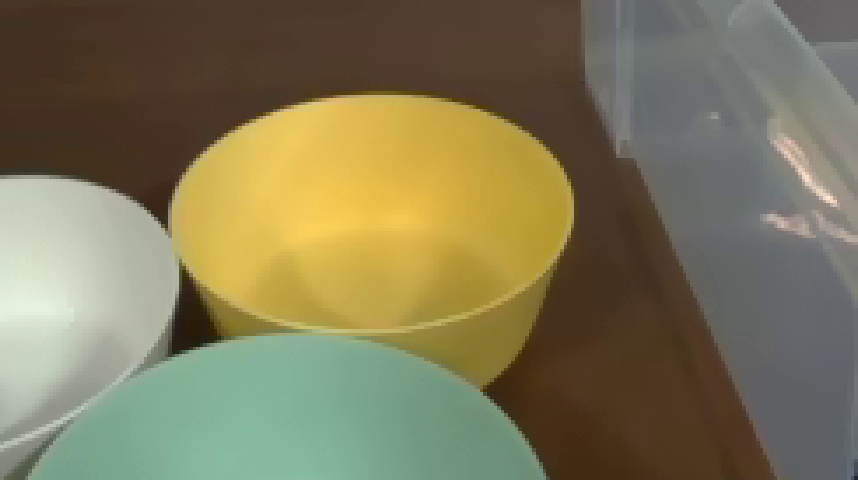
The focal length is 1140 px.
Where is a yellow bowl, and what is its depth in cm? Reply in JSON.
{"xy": [376, 208], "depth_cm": 39.8}
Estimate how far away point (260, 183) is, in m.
0.38
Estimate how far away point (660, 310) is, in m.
0.36
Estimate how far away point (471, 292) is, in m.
0.37
